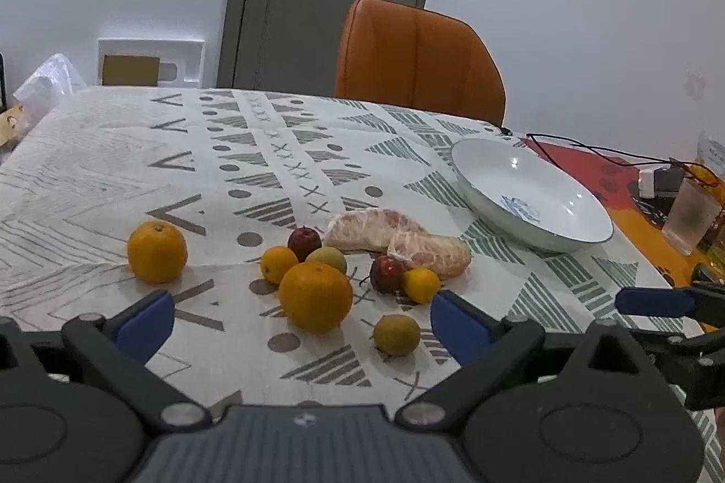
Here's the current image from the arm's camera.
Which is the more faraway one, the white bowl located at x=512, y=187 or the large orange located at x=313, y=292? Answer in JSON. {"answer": "white bowl"}
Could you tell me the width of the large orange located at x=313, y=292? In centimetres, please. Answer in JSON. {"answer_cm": 4.2}
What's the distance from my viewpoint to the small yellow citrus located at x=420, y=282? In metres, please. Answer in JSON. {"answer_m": 0.266}
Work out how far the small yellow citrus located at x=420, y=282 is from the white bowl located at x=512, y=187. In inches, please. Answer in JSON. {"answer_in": 10.3}
